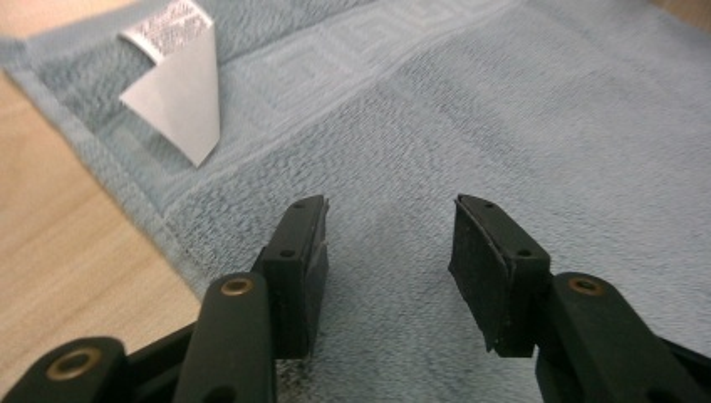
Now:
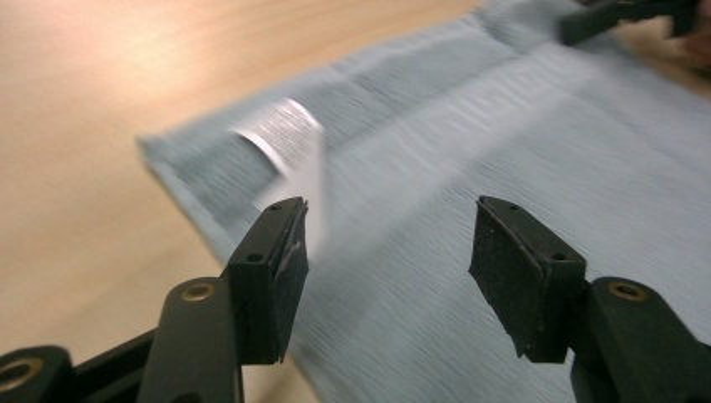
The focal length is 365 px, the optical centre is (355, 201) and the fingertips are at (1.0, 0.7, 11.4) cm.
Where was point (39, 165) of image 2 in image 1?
out of view
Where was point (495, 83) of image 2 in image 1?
out of view
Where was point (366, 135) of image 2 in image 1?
[280, 41]
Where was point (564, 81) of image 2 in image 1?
out of view
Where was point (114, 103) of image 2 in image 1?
out of view
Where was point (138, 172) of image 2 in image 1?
out of view
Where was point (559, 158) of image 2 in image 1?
[499, 62]
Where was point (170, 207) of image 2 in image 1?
[30, 114]
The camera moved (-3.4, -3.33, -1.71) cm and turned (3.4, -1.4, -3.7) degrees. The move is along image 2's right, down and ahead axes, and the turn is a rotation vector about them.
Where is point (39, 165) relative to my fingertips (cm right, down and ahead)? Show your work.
Match in image 1: out of view, so can't triangulate
Depth: about 14.9 cm
Right of the camera: about -13.1 cm
Down from the camera: about -1.5 cm
From the fingertips = (right, down, depth) - fingertips = (-13.1, -1.5, 14.9) - (1.0, 0.7, 11.4) = (-14.1, -2.2, 3.5) cm
Would the fingertips close on that exact spot? no
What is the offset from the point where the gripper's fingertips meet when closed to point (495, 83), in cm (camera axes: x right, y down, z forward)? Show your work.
Match in image 1: out of view, so can't triangulate
Depth: about 24.8 cm
Right of the camera = (x - centre x) * depth / focal length = (495 - 355) * 24.8 / 365 = 9.5 cm
Down from the camera = (y - centre y) * depth / focal length = (83 - 201) * 24.8 / 365 = -8.0 cm
From the fingertips = (right, down, depth) - fingertips = (9.5, -8.0, 24.8) - (1.0, 0.7, 11.4) = (8.5, -8.7, 13.4) cm
Would the fingertips close on that exact spot? no
